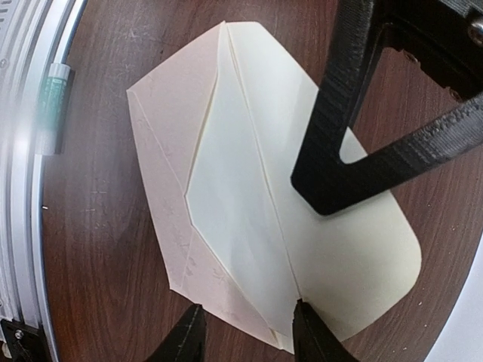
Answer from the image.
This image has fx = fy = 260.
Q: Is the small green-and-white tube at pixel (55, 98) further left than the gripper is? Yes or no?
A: yes
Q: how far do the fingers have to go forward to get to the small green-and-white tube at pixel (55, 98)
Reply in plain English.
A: The forward offset of the small green-and-white tube at pixel (55, 98) from the gripper's fingertips along the tool axis is 0.123 m.
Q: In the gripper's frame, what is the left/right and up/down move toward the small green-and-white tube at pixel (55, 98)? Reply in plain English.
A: In the gripper frame, pointing the fingers straight at the small green-and-white tube at pixel (55, 98) calls for a shift of 0.167 m left and 0.082 m up.
